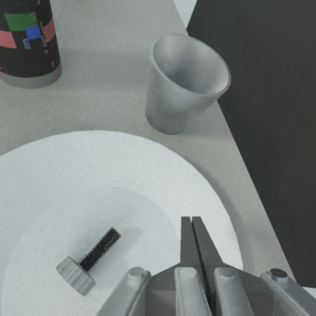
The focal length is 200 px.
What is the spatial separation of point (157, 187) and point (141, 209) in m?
0.027

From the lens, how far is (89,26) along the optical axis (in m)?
0.297

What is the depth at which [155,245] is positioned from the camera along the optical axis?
0.180 m

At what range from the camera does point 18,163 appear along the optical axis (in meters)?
0.168

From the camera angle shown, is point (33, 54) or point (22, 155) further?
point (33, 54)

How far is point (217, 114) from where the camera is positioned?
0.936ft

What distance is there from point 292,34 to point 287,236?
1.621ft

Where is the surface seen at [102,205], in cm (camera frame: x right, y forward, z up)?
(-4.9, 18.5, -4.3)

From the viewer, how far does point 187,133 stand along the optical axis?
25.4cm

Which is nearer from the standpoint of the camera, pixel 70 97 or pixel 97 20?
pixel 70 97

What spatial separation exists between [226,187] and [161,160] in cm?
8.8

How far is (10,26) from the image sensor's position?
0.553 ft

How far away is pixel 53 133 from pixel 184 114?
0.132m

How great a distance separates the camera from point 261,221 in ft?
0.731

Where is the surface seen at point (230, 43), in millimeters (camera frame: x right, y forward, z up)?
(237, 629, 368)

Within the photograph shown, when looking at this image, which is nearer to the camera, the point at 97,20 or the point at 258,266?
the point at 258,266

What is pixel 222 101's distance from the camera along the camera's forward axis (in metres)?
0.692
